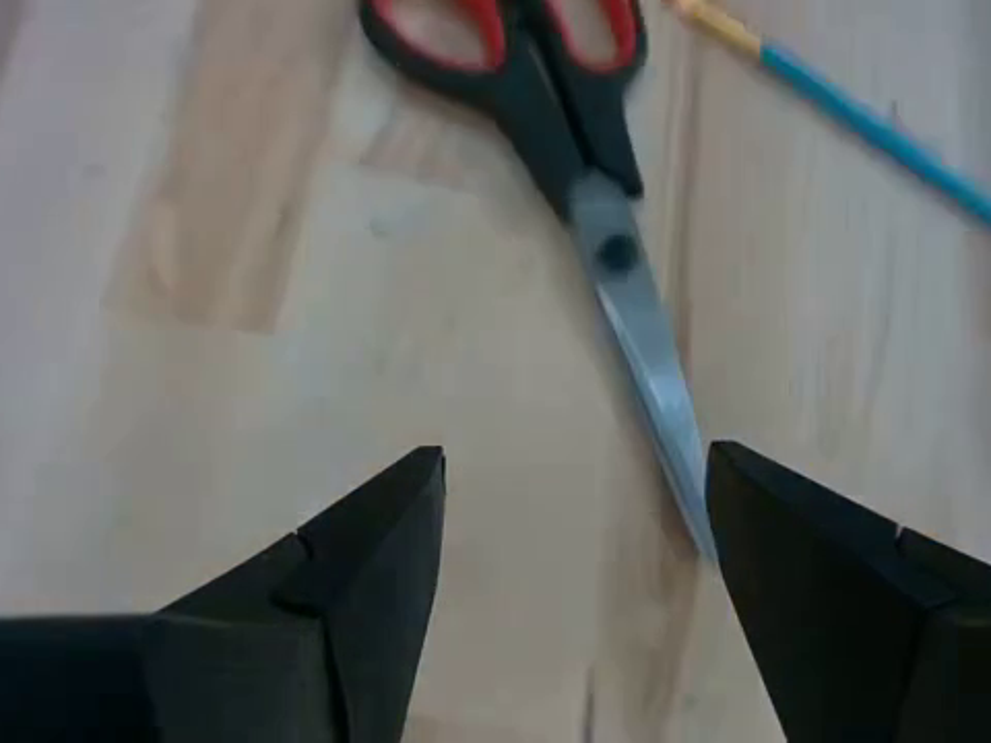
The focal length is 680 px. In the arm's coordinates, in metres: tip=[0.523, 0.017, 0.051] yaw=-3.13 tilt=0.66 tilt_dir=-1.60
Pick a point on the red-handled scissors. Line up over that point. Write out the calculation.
Red-handled scissors: at (550, 93)
Going straight down, the gripper lands at: (561, 515)
Gap right in the picture ≈ -0.004 m
Gap up in the picture ≈ 0.109 m
Picture right, in the arm's axes = (cos(yaw), sin(yaw)) = (cos(-3.13), sin(-3.13)) = (-1.000, -0.012)
Picture up, in the arm's axes = (-sin(yaw), cos(yaw)) = (0.012, -1.000)
Move = gap right × picture right + gap up × picture up = -0.004 × (-1.000, -0.012) + 0.109 × (0.012, -1.000) = (0.005, -0.109) m
Target = tip + move = (0.523, 0.017) + (0.005, -0.109) = (0.528, -0.092) m
Length of the move = √(0.005² + (-0.109)²) = 0.109 m
Lined up before moving (within 0.02 m)? 0.109 ≥ 0.02, so no
